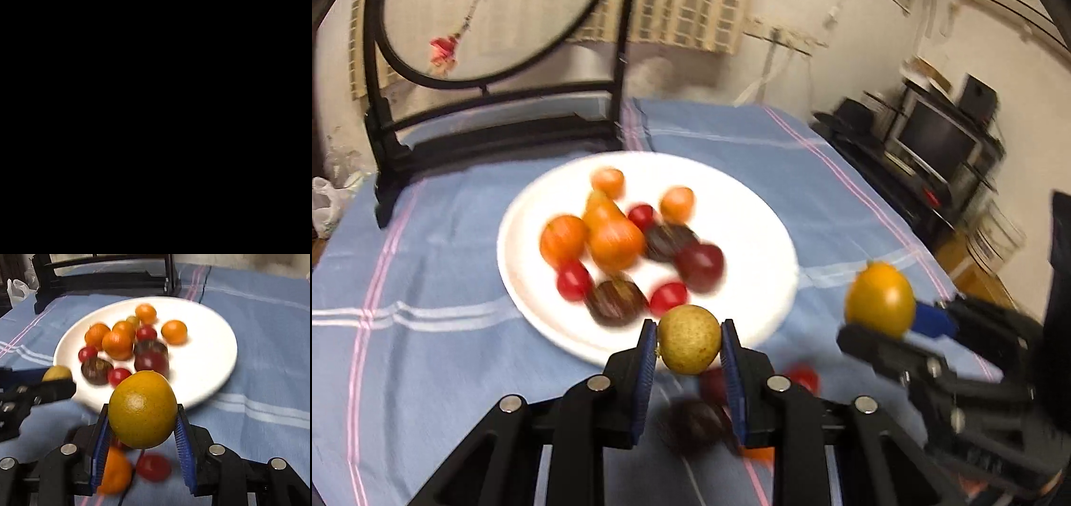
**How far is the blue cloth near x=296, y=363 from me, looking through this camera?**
It's roughly 266 millimetres from the lens.

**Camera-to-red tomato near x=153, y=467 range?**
Roughly 169 millimetres from the viewpoint.

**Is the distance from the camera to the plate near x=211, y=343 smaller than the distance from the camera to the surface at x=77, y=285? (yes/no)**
yes

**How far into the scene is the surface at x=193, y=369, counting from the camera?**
274 millimetres.

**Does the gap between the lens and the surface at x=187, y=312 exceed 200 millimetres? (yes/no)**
yes

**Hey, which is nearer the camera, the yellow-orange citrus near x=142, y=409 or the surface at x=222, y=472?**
The surface at x=222, y=472 is closest.

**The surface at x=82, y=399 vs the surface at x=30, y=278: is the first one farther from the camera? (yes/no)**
no

